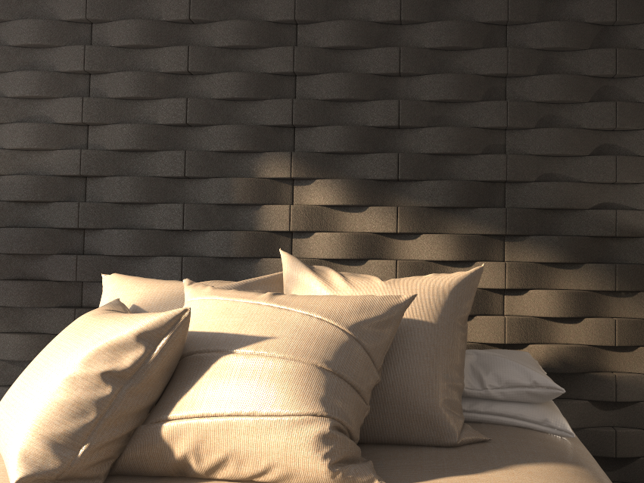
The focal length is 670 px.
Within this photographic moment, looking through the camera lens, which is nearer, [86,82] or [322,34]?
[322,34]

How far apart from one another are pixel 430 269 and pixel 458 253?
0.40 ft

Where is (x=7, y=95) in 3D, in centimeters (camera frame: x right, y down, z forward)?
(-119, -56, 271)

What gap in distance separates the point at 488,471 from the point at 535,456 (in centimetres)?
21

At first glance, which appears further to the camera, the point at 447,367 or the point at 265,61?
the point at 265,61

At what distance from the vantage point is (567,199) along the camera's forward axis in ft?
7.68

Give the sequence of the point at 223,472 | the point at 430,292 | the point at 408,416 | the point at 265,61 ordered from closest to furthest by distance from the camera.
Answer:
1. the point at 223,472
2. the point at 408,416
3. the point at 430,292
4. the point at 265,61

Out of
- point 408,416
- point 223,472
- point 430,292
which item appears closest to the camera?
point 223,472

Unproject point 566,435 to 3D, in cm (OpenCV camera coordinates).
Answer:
(71, 57, 187)

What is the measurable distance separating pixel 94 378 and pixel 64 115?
151cm

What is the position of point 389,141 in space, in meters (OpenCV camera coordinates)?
(0.25, -0.38, 2.49)

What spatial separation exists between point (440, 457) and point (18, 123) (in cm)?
204

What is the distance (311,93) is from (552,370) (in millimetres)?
1360

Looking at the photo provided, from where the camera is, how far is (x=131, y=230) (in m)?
2.60

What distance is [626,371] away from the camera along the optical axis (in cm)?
233

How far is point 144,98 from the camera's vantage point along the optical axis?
2.62m

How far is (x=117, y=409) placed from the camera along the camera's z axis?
1467 millimetres

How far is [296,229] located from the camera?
2502mm

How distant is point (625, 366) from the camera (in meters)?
2.33

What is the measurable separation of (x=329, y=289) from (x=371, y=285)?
118mm

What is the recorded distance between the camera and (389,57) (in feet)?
8.09

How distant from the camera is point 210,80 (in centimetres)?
259
